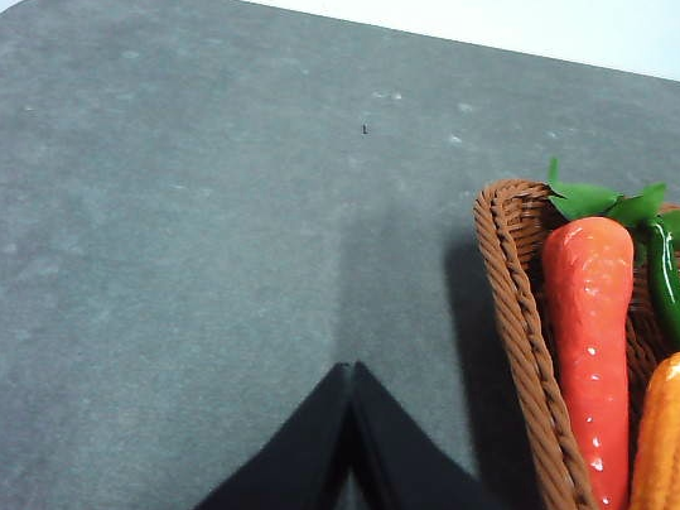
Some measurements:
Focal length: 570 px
**Question:** How long would a straight line from the spot at pixel [146, 24] to the spot at pixel [23, 237] be in centimeters? Leave out the unit.
**Answer:** 34.9

**Question:** How much depth separates the spot at pixel [409, 173] from the spot at pixel [562, 61] in centimeters? Leave out the unit.
**Answer:** 28.0

**Question:** Range to the spot at pixel [146, 24] in centimeters? Leave out the unit.
**Answer:** 57.7

**Question:** Order the spot at pixel [23, 237] and the spot at pixel [102, 48] by distance to the camera: which is closest?
**Answer:** spot at pixel [23, 237]

**Question:** How far into the scene is the spot at pixel [649, 200], counting from the camera in centimeters? Leave out the unit.
**Answer:** 29.5

**Question:** What is the depth value of the spot at pixel [563, 479] in centimeters? Leave out the unit.
**Answer:** 16.9

